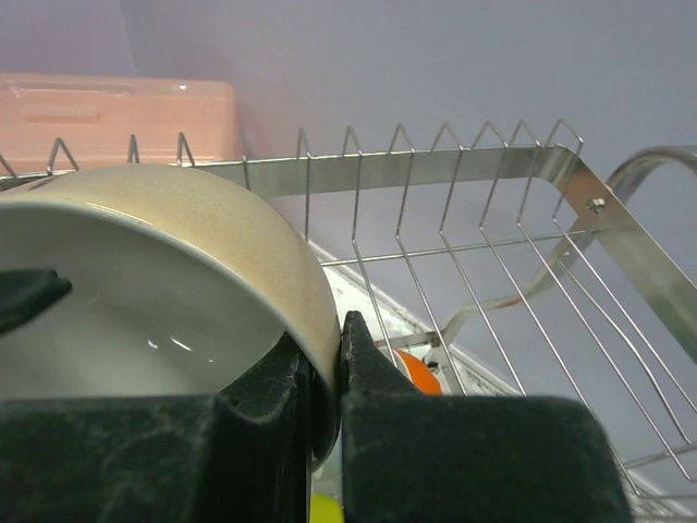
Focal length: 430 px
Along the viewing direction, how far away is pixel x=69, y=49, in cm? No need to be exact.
It's about 66 centimetres away.
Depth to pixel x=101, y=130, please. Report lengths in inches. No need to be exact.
That's 20 inches.
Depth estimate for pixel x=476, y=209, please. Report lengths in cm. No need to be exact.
About 48 centimetres.
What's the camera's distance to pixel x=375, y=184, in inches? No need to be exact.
Somewhere near 11 inches.
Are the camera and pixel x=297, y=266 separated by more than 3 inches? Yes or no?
Yes.
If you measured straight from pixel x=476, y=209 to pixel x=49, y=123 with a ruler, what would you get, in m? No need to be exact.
I'd say 0.51 metres.
